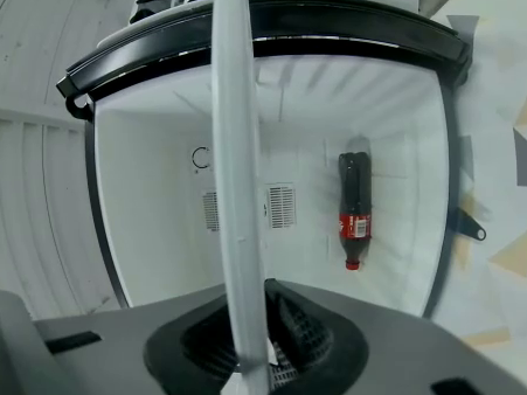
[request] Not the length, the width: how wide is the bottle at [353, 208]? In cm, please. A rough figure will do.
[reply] 6 centimeters
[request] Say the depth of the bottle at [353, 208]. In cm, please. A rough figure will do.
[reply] 30 centimeters
